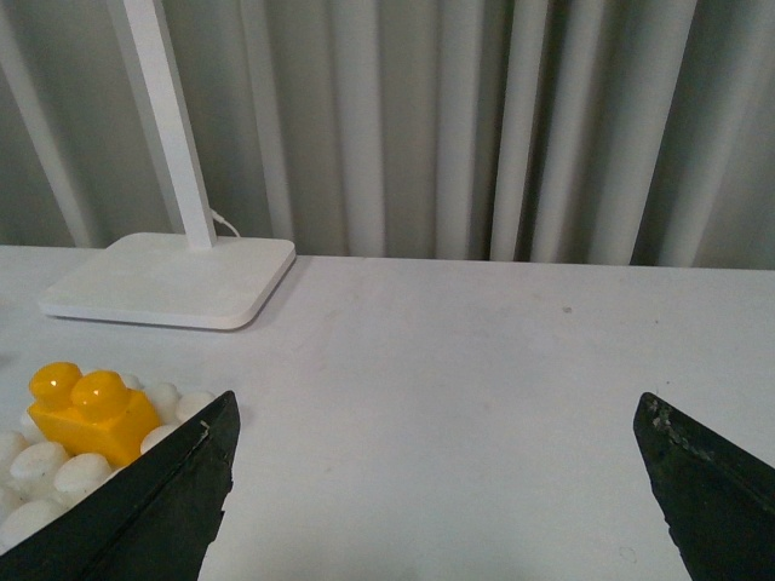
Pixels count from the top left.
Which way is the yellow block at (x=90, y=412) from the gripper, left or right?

left

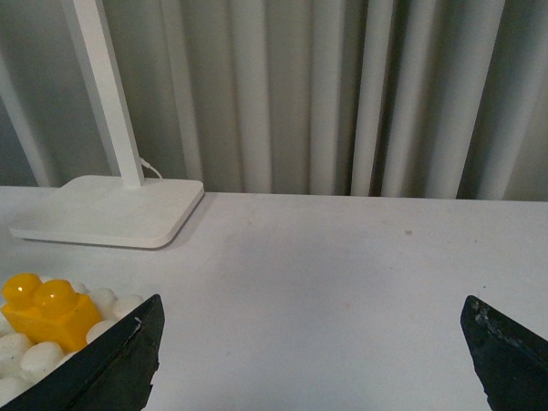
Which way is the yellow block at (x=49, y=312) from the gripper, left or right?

left

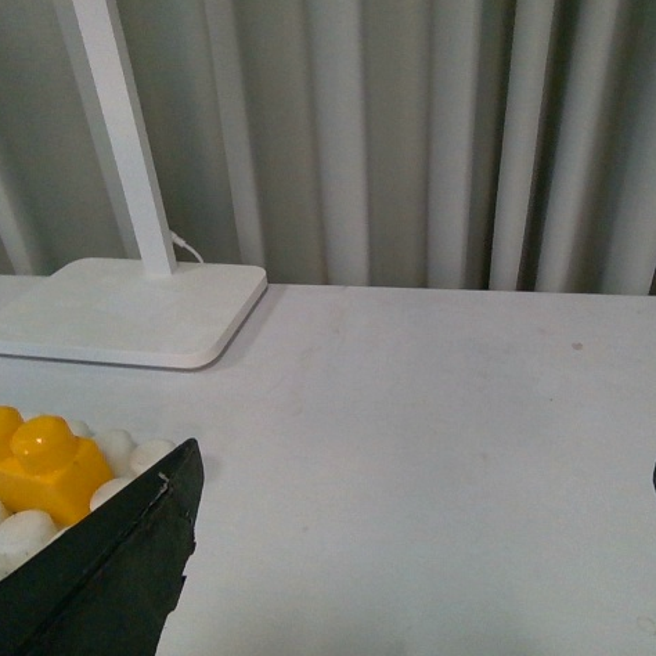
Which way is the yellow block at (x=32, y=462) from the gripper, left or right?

left

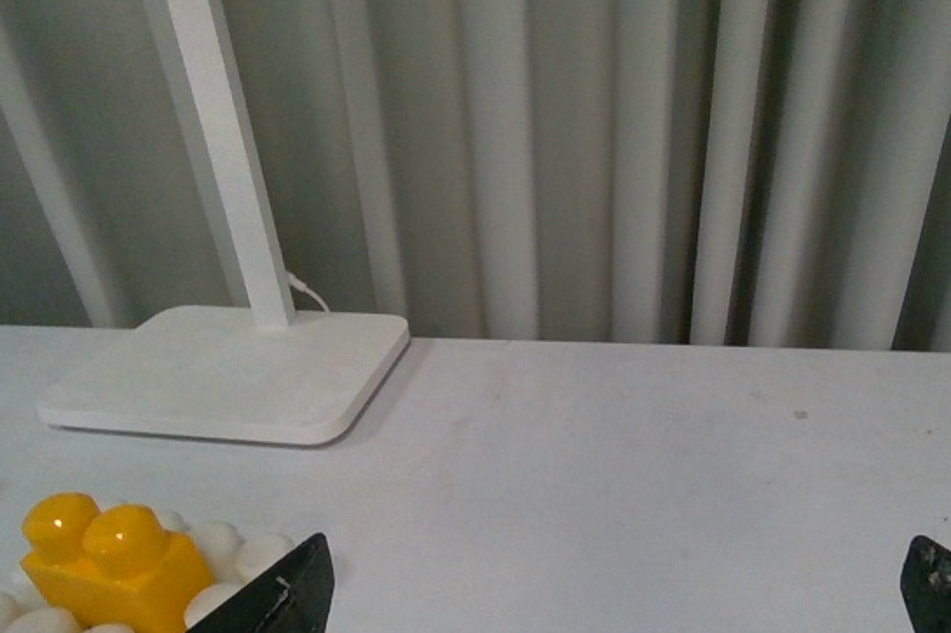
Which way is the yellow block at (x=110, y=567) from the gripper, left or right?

left

